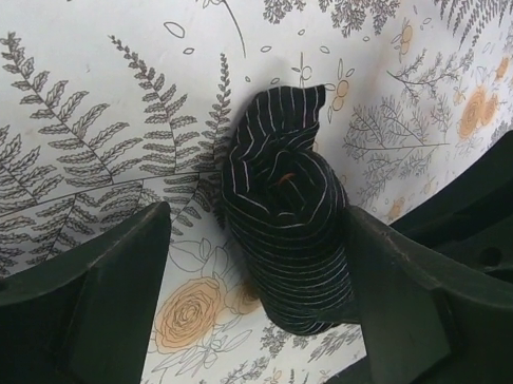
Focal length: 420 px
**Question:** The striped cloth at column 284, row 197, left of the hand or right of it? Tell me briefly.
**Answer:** Right for the striped cloth.

